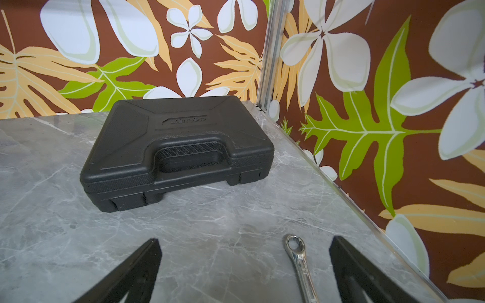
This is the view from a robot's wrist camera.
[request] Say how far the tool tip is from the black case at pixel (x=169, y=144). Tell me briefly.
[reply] Measured from the fingertips, the black case at pixel (x=169, y=144) is 17.2 cm away.
